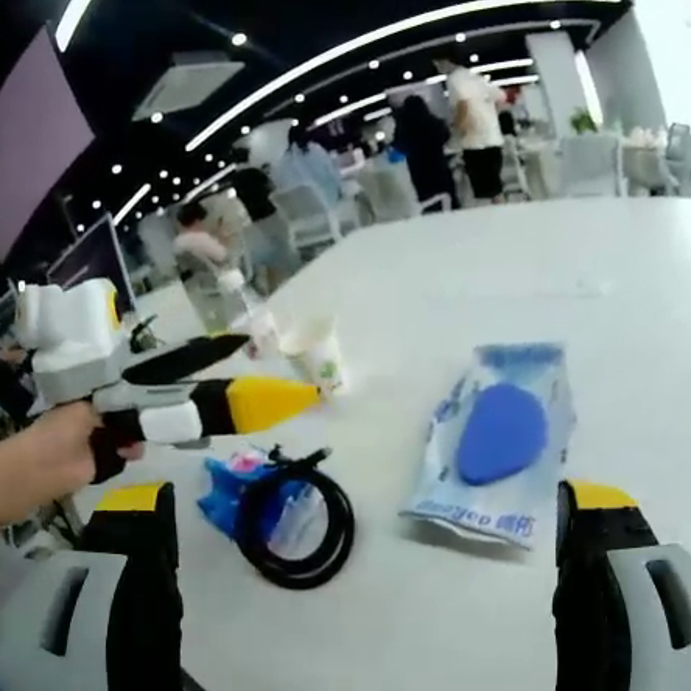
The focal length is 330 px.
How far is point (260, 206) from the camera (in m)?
3.015
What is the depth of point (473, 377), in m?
0.325
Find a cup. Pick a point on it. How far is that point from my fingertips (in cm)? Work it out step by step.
Where the fingertips would meet: pixel (390, 477), depth: about 12.8 cm
Cup: pixel (310, 344), depth: about 38.8 cm
Forward = object depth - fingertip depth = 38.8 - 12.8 = 26.0 cm
Right of the fingertips: about -7.3 cm
Down from the fingertips: about -5.3 cm
Total distance = sqrt(forward^2 + right^2 + down^2) = sqrt(26.0^2 + (-7.3)^2 + (-5.3)^2) = 27.5 cm
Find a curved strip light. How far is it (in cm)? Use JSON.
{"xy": [220, 123], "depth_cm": 367.5}
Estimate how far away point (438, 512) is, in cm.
20.8
